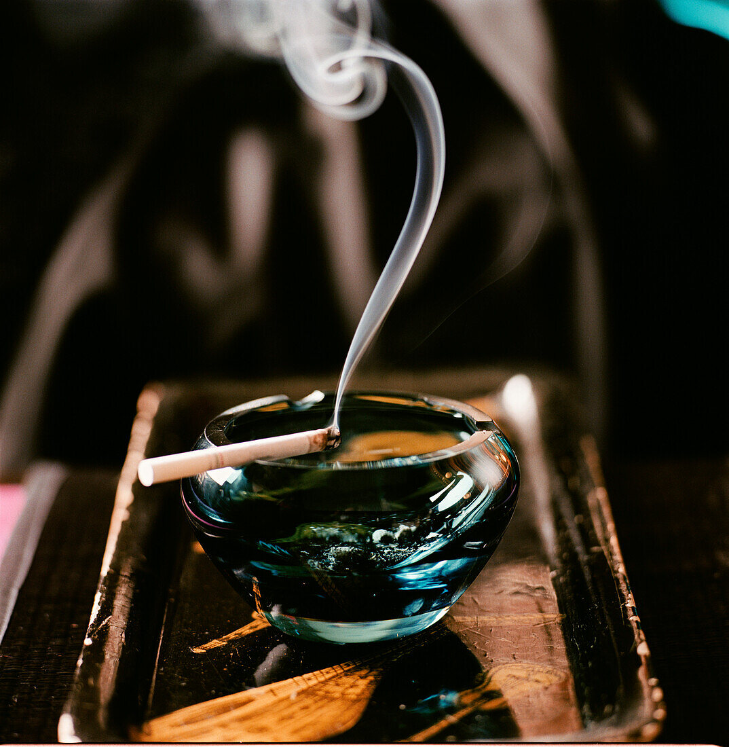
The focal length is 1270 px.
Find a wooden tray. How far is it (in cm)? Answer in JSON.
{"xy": [372, 693], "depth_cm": 38.6}
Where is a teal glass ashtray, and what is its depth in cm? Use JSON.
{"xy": [356, 512], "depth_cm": 38.7}
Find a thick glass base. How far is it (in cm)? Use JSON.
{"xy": [353, 628], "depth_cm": 39.8}
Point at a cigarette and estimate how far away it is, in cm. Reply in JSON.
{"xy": [235, 454], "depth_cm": 38.7}
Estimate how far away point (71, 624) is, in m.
0.44
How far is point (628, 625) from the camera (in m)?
0.41
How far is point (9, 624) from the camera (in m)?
0.44
